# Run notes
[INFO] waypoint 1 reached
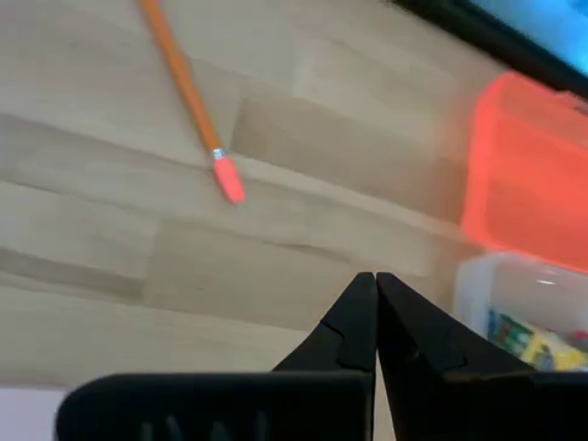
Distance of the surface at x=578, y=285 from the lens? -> about 32.4 centimetres
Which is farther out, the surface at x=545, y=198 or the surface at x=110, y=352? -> the surface at x=545, y=198
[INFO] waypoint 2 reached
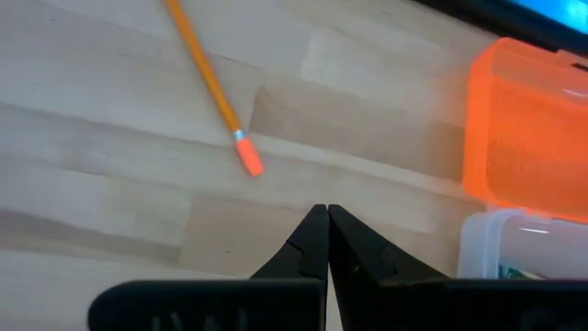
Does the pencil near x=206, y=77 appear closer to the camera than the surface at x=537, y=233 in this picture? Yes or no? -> yes
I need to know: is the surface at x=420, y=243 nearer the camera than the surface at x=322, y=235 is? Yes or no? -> no
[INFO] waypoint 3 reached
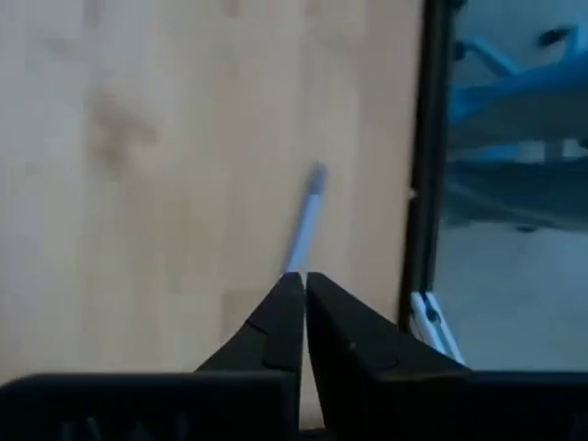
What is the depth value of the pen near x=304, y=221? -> about 29.5 centimetres
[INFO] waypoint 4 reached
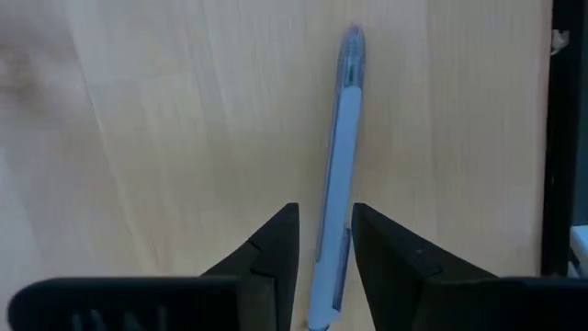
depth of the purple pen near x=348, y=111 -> about 12.2 centimetres
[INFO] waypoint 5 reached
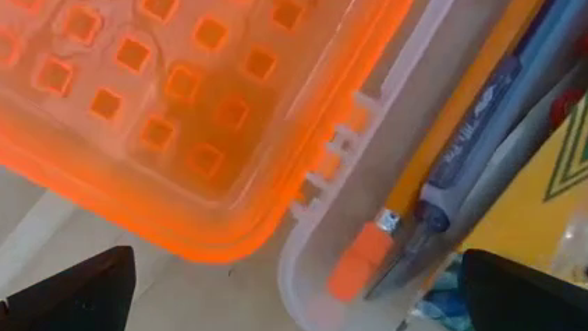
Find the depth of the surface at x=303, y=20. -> about 13.7 centimetres
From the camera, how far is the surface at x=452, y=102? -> about 12.5 centimetres
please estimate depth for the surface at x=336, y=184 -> about 13.7 centimetres
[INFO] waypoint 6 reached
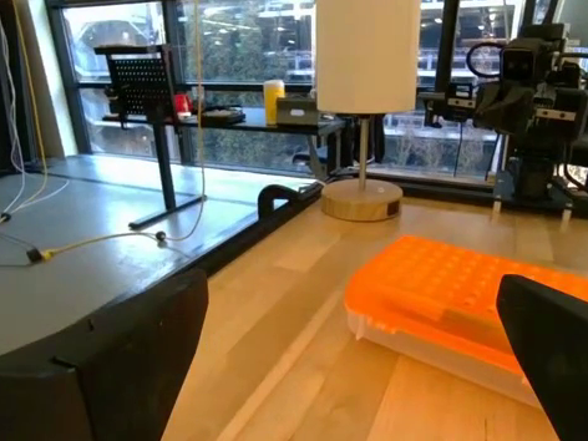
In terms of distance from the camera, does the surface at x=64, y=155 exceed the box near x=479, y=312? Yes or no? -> yes
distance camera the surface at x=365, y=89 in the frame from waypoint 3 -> about 30.5 centimetres
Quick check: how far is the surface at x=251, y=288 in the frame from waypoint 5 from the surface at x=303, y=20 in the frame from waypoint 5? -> about 8.4 centimetres
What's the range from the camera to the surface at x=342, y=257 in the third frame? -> about 31.0 centimetres
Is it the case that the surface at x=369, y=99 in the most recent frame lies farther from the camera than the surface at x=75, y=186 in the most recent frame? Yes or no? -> no
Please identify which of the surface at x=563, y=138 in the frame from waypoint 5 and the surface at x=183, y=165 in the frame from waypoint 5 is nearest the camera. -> the surface at x=563, y=138 in the frame from waypoint 5
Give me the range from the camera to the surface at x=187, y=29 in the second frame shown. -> about 19.8 centimetres
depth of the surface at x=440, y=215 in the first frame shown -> about 28.7 centimetres
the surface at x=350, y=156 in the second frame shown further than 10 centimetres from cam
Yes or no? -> yes
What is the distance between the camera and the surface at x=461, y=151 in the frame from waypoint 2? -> about 25.0 centimetres
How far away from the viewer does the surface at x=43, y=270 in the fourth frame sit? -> about 14.9 centimetres
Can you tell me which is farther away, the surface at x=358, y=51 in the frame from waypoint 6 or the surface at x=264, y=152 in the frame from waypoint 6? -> the surface at x=264, y=152 in the frame from waypoint 6
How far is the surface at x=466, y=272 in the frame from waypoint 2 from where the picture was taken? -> about 22.0 centimetres
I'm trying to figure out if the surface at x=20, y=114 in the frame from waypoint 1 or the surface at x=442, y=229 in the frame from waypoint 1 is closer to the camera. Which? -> the surface at x=20, y=114 in the frame from waypoint 1
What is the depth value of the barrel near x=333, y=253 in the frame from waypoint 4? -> about 13.8 centimetres
